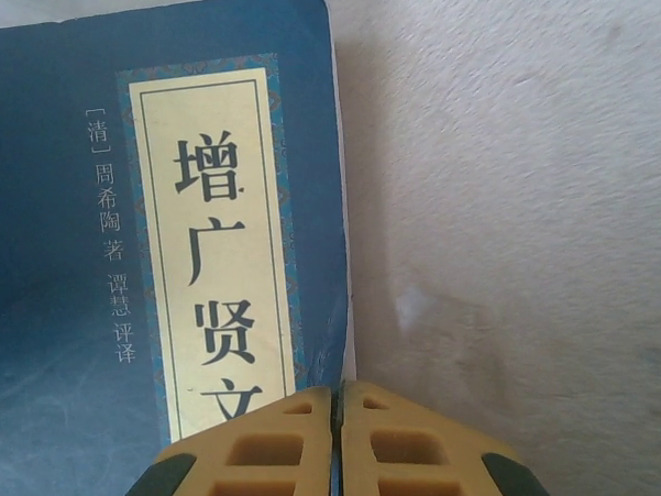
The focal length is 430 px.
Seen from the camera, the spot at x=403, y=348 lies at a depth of 3.8 inches.
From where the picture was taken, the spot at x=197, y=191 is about 3.8 inches away.
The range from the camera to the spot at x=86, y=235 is 4.0 inches.
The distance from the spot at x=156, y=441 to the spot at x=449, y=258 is 3.2 inches.
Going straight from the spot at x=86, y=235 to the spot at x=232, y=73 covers 2.0 inches.
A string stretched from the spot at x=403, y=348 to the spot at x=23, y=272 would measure 3.7 inches.
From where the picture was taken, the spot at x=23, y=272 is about 4.2 inches away.
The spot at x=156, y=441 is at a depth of 4.1 inches.
